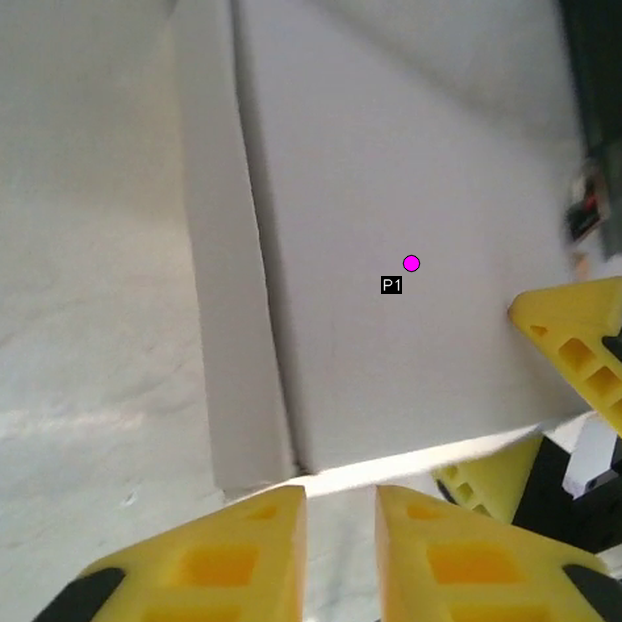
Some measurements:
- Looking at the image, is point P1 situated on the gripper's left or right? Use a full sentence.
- In this image, point P1 sits on the gripper's right.
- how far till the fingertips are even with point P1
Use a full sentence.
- Along the gripper's pointing direction, point P1 lies ahead of the fingertips by 7.4 centimetres.
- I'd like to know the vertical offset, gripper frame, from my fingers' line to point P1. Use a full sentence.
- In the gripper's frame, point P1 sits relative to its pointing line, up or down, at 2.0 centimetres up.
